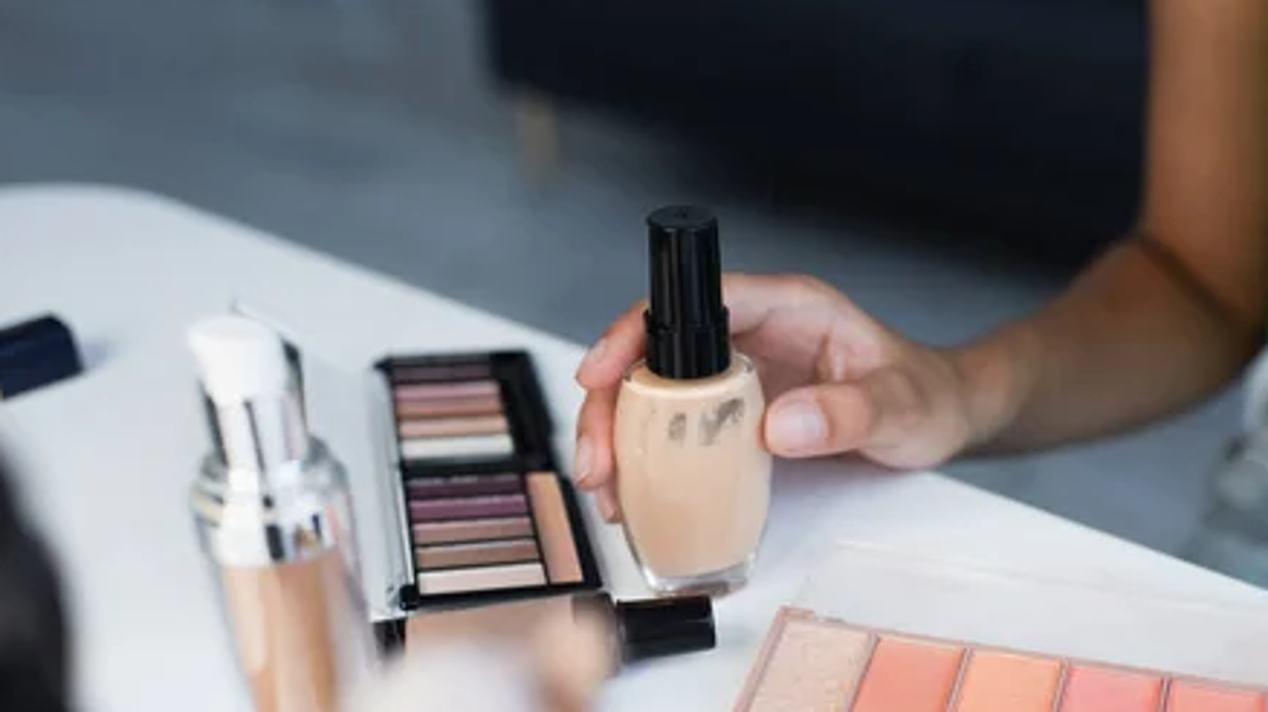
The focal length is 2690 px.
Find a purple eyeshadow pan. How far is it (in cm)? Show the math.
Location: (467, 507)
Endpoints: (412, 510), (528, 505)
Size in pixels = √((528 - 412)² + (510 - 505)²) = 116 px
Actual size ≈ 3.4 cm
Distance = focal length · actual size / size in pixels = 2690 · 3.4 / 116 = 78.8 cm
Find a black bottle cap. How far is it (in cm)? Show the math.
Location: (687, 296)
Endpoints: (681, 206), (690, 377)
Size in pixels = √((690 - 681)² + (377 - 206)²) = 171 px
Actual size ≈ 4.7 cm
Distance = focal length · actual size / size in pixels = 2690 · 4.7 / 171 = 73.9 cm
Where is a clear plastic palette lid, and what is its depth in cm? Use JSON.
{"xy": [1098, 620], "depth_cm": 74.7}
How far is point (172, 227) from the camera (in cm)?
101.2
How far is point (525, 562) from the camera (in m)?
0.77
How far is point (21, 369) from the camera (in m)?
0.87
